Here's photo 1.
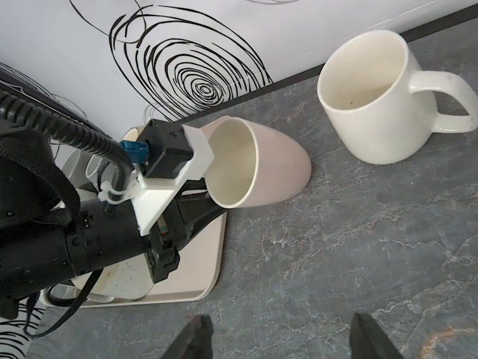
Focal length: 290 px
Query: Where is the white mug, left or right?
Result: right
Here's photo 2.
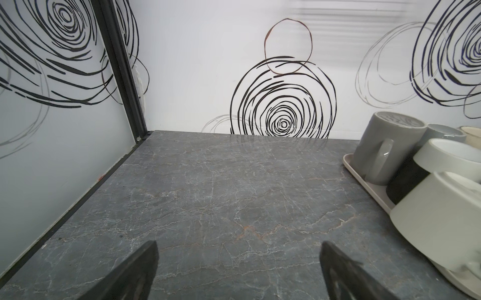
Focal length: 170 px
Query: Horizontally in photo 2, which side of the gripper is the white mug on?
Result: right
